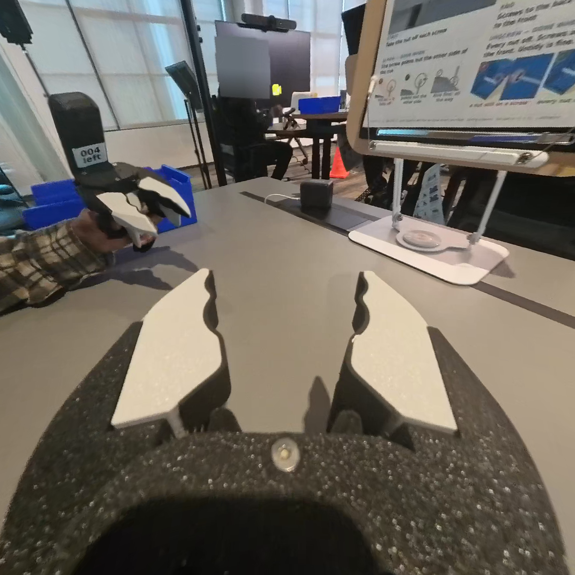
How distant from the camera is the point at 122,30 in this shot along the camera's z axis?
137.45 inches

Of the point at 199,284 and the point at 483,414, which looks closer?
the point at 483,414

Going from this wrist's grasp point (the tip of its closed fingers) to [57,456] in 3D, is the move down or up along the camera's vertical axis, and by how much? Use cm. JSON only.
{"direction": "down", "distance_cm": 4.5}

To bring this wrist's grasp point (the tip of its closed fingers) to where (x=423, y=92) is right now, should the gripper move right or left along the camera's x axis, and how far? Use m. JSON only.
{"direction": "right", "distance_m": 0.180}

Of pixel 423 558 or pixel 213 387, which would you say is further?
pixel 213 387

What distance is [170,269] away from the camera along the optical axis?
16.31 inches

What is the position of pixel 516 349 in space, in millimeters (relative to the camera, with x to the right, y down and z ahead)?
(239, 65, 252)

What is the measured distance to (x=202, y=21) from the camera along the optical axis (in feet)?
12.943

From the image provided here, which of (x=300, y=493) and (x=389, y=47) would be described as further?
(x=389, y=47)

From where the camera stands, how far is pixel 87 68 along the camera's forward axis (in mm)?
3463

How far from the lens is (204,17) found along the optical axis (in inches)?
155.34

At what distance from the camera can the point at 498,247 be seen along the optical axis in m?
0.406

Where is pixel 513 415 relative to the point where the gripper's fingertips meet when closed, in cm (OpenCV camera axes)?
(18.9, 11.6, 5.8)

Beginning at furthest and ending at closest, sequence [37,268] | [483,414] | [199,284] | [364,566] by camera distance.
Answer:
[37,268] → [199,284] → [483,414] → [364,566]

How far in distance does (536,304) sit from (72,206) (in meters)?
0.710

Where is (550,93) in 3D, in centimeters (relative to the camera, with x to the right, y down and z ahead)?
(26.4, -19.4, 24.2)

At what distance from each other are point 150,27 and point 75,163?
534.1 cm

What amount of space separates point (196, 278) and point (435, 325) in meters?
0.282

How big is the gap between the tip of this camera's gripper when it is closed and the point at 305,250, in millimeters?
309

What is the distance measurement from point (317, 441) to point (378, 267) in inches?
14.57

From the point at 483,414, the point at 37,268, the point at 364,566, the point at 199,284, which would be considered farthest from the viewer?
the point at 37,268

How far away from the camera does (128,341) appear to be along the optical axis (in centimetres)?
7.9

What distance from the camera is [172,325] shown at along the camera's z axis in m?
0.086

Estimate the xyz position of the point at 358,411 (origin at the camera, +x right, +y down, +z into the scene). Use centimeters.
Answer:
(2.1, 3.7, 7.2)

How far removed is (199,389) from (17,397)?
1.014 feet

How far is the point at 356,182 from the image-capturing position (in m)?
3.487

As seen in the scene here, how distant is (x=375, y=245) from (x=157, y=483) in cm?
44.5
